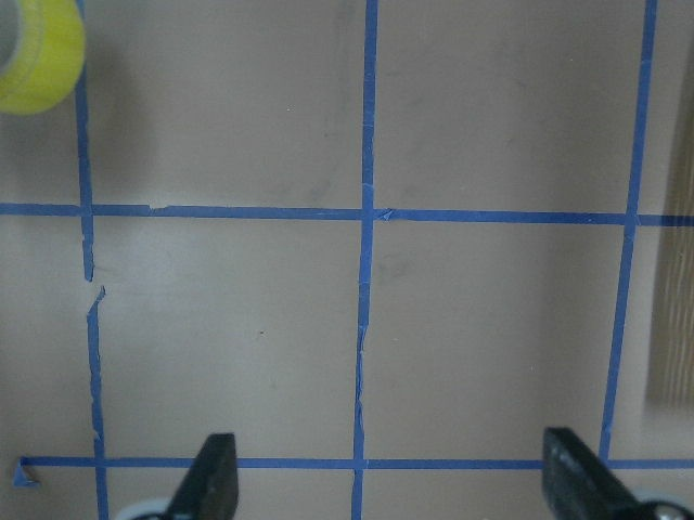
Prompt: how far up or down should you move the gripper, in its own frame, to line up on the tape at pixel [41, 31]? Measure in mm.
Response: You'd move 191 millimeters up.

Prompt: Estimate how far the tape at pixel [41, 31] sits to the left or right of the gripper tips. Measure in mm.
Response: Something like 221 millimeters to the left.

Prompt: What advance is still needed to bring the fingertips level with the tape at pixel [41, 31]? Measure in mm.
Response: Still 200 millimeters.

